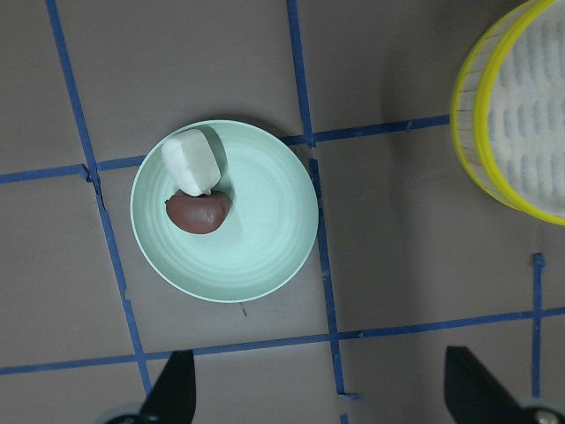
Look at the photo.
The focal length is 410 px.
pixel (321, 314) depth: 49 cm
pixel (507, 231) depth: 46 cm
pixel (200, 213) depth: 42 cm
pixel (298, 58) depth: 42 cm
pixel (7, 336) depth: 50 cm
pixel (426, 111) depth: 43 cm
